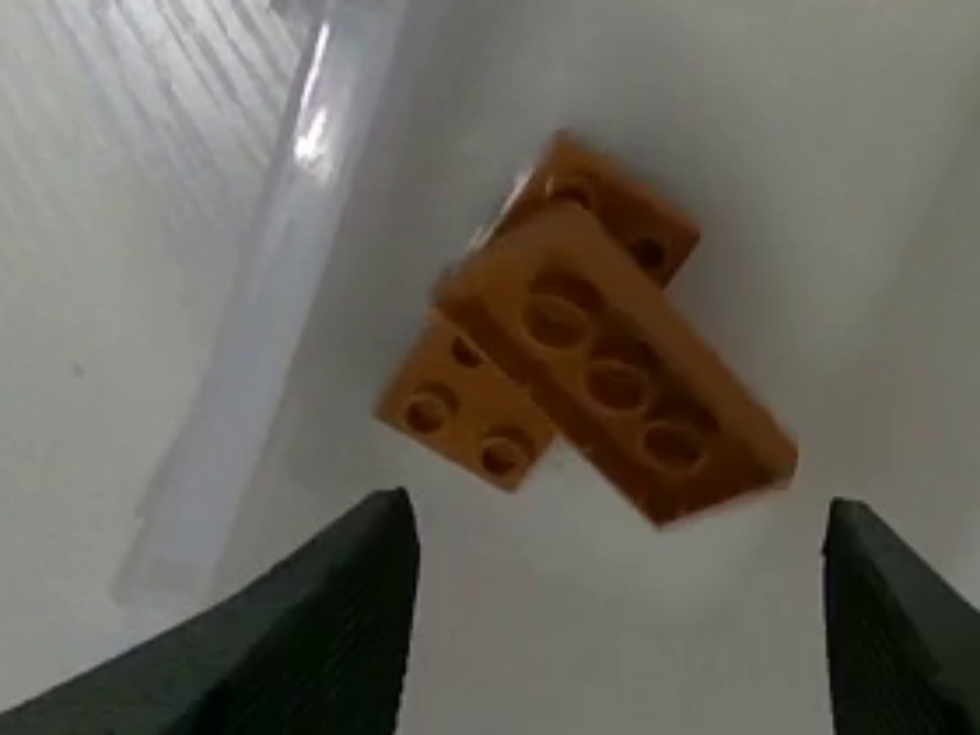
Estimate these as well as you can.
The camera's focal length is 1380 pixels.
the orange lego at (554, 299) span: 6.1 centimetres
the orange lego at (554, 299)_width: 2.9 centimetres
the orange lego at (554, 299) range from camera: 23.5 centimetres
